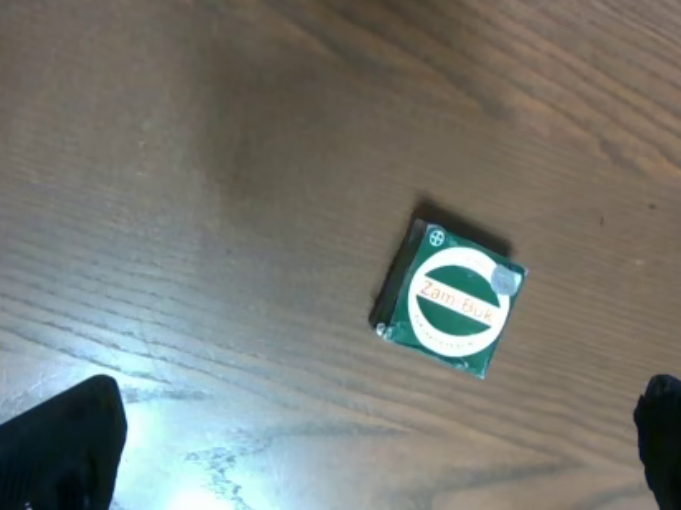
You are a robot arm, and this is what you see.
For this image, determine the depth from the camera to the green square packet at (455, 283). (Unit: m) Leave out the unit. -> 0.270
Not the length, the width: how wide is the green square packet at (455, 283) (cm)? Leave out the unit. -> 6.6
